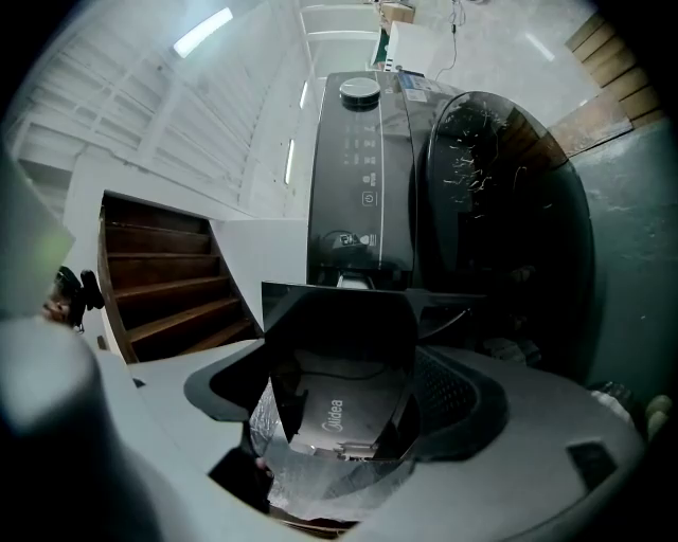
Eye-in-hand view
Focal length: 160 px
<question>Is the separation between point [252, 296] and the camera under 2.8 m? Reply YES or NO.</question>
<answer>YES.</answer>
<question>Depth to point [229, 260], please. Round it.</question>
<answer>~1.6 m.</answer>
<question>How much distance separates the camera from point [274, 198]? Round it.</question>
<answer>~3.4 m.</answer>
